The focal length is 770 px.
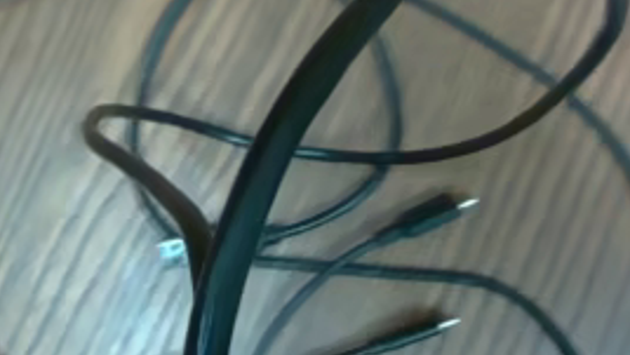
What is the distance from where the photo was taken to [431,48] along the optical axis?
1.085ft

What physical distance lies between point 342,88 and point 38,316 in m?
0.161

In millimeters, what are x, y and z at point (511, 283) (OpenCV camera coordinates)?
(78, 43, 323)

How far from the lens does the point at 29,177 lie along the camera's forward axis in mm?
317

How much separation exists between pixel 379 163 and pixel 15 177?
15.6 cm

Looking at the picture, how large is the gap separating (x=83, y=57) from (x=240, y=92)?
7.1 centimetres

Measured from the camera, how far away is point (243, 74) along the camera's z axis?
32.6cm

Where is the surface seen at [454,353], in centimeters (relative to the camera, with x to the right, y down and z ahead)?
(5.5, 7.2, 31.9)

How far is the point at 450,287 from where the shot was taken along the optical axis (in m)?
0.321

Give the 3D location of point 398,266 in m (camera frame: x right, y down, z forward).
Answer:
(0.033, 0.037, 0.321)

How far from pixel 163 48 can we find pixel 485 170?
0.145 meters

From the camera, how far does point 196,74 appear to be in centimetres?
32.5

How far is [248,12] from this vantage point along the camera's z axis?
0.329 m

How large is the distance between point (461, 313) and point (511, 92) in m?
0.094

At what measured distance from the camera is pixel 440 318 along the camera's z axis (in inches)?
12.58

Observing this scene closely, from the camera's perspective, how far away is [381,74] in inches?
12.93

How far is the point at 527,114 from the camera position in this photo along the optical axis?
1.081ft

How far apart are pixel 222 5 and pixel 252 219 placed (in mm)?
247
